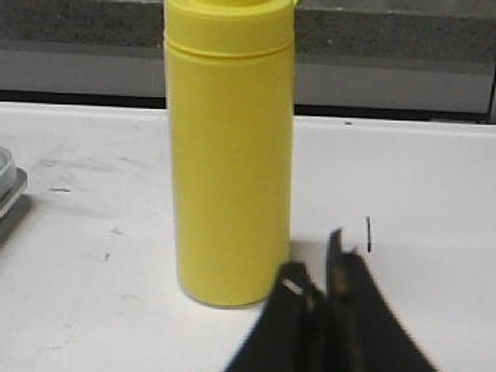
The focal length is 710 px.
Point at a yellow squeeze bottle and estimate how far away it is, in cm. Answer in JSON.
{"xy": [229, 37], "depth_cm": 31.6}
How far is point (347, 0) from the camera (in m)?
0.584
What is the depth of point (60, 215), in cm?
45.9
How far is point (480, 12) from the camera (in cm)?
56.8
